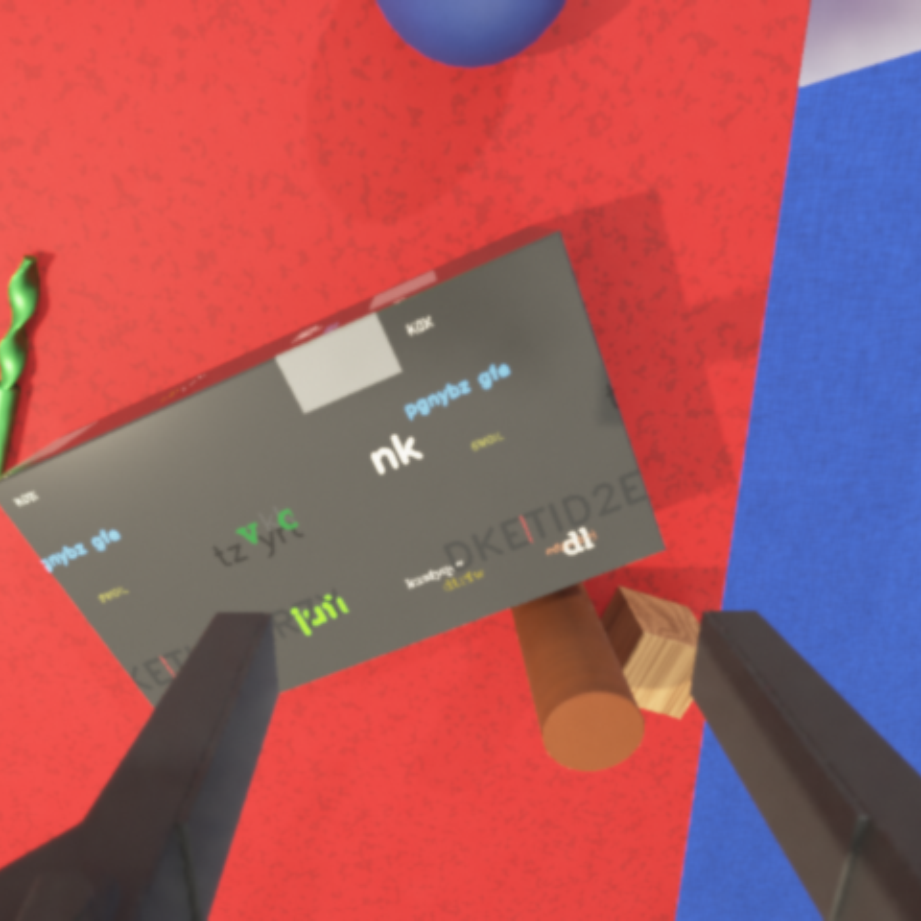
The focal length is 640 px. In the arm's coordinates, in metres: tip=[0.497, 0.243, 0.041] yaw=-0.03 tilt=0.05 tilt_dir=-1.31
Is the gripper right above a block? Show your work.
Block: at (653, 649)
Spot straight below the gripper: (451, 442)
Gap right in the picture ≈ 0.079 m
Gap up in the picture ≈ -0.090 m
Picture right, in the arm's axes = (cos(yaw), sin(yaw)) = (cos(-0.03), sin(-0.03)) = (1.000, -0.030)
Picture up, in the arm's axes = (-sin(yaw), cos(yaw)) = (0.030, 1.000)
Move = gap right × picture right + gap up × picture up = 0.079 × (1.000, -0.030) + (-0.090) × (0.030, 1.000) = (0.076, -0.092) m
Goal = tip + move = (0.497, 0.243) + (0.076, -0.092) = (0.573, 0.151) m
Length of the move = √(0.076² + (-0.092)²) = 0.119 m
Lined up (within 0.02 m)? 0.119 ≥ 0.02, so no
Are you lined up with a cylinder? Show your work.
Cylinder: at (576, 682)
Spot straight below the gripper: (451, 442)
Gap right in the picture ≈ 0.039 m
Gap up in the picture ≈ -0.074 m
Picture right, in the arm's axes = (cos(yaw), sin(yaw)) = (cos(-0.03), sin(-0.03)) = (1.000, -0.030)
Picture up, in the arm's axes = (-sin(yaw), cos(yaw)) = (0.030, 1.000)
Move = gap right × picture right + gap up × picture up = 0.039 × (1.000, -0.030) + (-0.074) × (0.030, 1.000) = (0.037, -0.075) m
Goal = tip + move = (0.497, 0.243) + (0.037, -0.075) = (0.534, 0.168) m
Length of the move = √(0.037² + (-0.075)²) = 0.084 m
Lined up (within 0.02 m)? 0.084 ≥ 0.02, so no
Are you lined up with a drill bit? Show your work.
Drill bit: at (10, 371)
Spot straight below the gripper: (451, 442)
Gap right in the picture ≈ -0.153 m
Gap up in the picture ≈ 0.011 m
Picture right, in the arm's axes = (cos(yaw), sin(yaw)) = (cos(-0.03), sin(-0.03)) = (1.000, -0.030)
Picture up, in the arm's axes = (-sin(yaw), cos(yaw)) = (0.030, 1.000)
Move = gap right × picture right + gap up × picture up = -0.153 × (1.000, -0.030) + 0.011 × (0.030, 1.000) = (-0.153, 0.016) m
Goal = tip + move = (0.497, 0.243) + (-0.153, 0.016) = (0.344, 0.259) m
Length of the move = √((-0.153)² + 0.016²) = 0.154 m
Lined up (within 0.02 m)? 0.154 ≥ 0.02, so no
